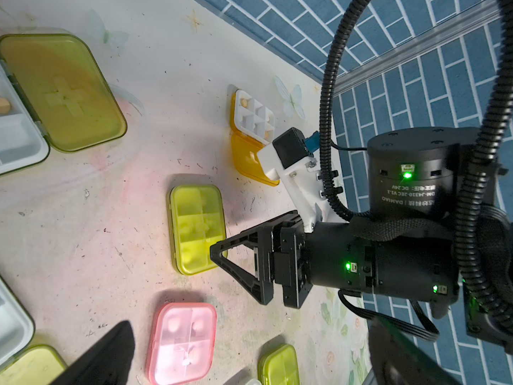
Input: Along the gripper's pointing direction, how far is the fingertip plane from the yellow-green lid located at x=67, y=96, in cm?
Output: 17.5 cm
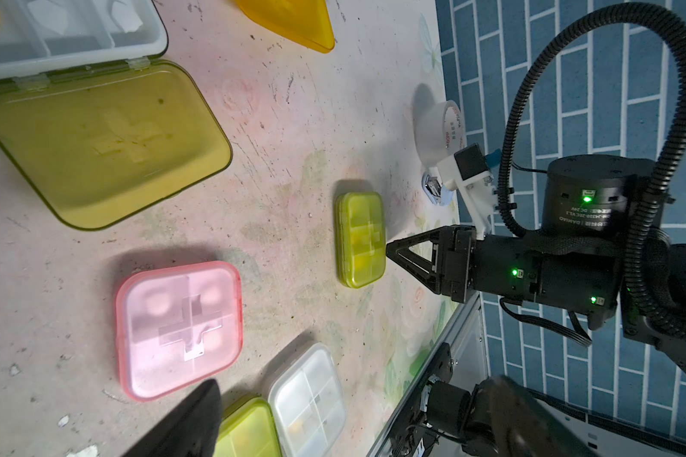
Input: Along the gripper's pointing direction, how far is the fingertip plane from the yellow-green lid located at x=361, y=217, in cm?
Output: 22.0 cm
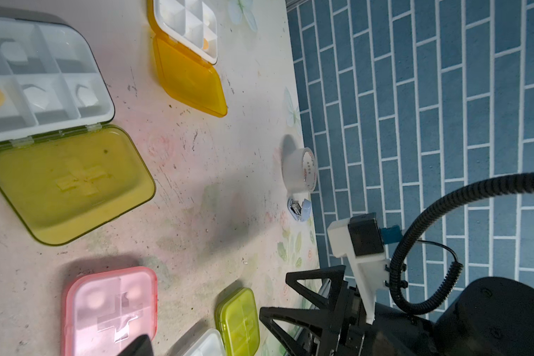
Input: Along the gripper's pointing direction, how far is the fingertip plane from the pink lid located at x=110, y=300, in cm?
Output: 7.9 cm
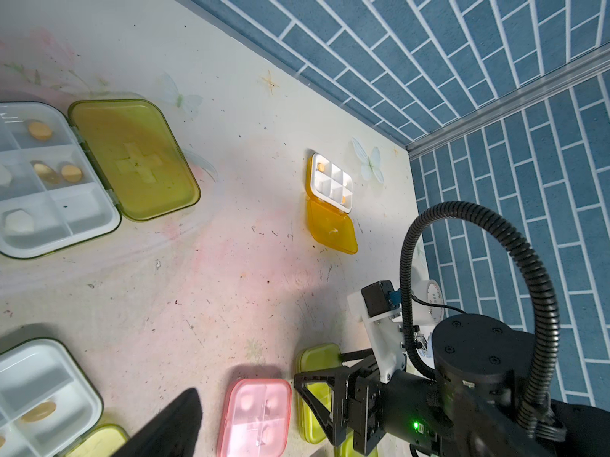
Input: Along the gripper's pointing direction, how far is the fingertip plane from the yellow-green lid located at x=135, y=153, in cm?
Output: 18.0 cm
